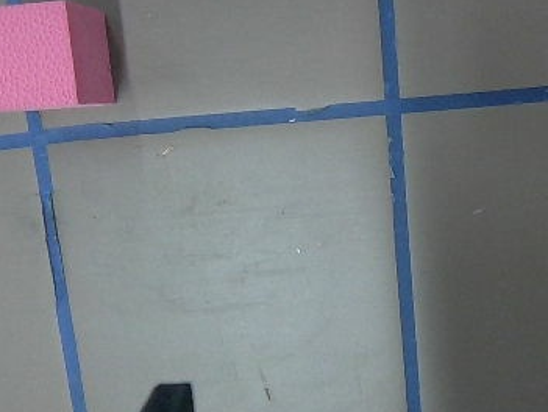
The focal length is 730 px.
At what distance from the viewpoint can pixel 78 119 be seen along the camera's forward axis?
19.99 inches

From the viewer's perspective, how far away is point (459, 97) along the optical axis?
0.463 meters

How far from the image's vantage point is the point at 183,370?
1.734 feet

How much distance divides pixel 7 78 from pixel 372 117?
0.727 feet

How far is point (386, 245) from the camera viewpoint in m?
0.488

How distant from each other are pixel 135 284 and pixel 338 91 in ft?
0.639

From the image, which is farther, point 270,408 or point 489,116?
point 270,408

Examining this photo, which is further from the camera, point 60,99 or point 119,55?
point 119,55

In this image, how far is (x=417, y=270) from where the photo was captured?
19.19 inches

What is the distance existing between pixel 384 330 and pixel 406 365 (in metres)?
0.030

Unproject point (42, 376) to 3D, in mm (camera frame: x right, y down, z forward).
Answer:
(-165, 123, 547)

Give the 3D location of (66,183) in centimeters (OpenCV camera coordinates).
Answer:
(-14.0, -1.5, 51.8)

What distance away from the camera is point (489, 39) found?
453 millimetres

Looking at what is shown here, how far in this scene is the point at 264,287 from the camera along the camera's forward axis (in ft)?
1.666

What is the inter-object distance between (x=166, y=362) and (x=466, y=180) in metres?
0.246

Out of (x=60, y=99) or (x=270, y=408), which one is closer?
(x=60, y=99)

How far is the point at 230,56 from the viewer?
483 millimetres

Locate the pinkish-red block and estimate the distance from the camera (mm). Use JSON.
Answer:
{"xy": [38, 55], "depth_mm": 446}
